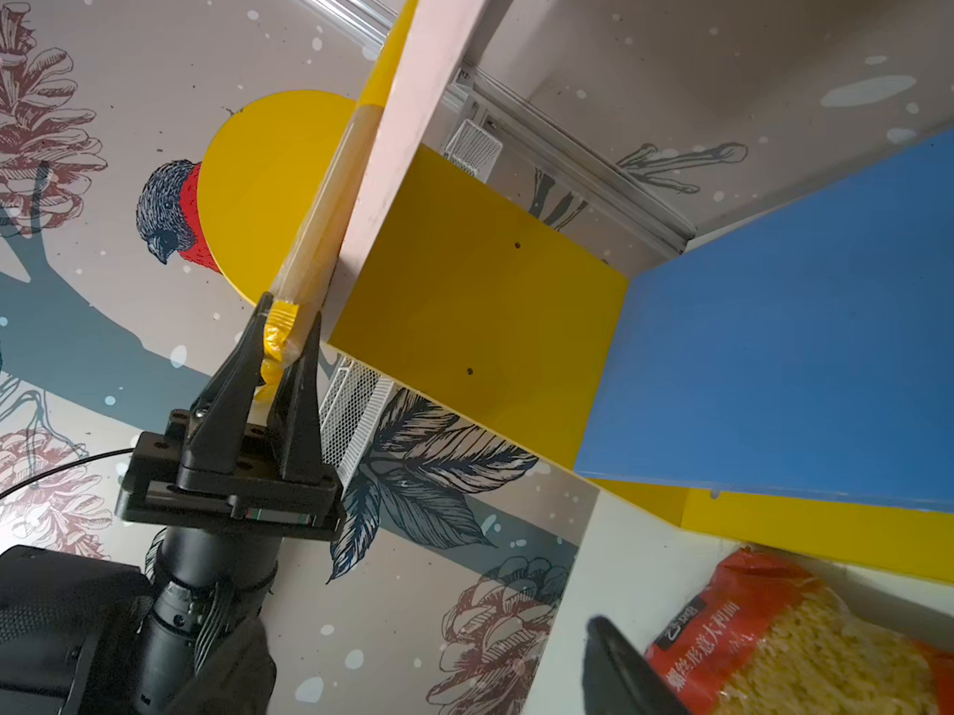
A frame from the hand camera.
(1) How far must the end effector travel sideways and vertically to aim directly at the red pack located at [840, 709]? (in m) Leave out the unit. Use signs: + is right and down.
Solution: [0.234, 0.188]
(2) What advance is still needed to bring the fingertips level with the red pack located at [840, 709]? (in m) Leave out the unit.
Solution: 0.096
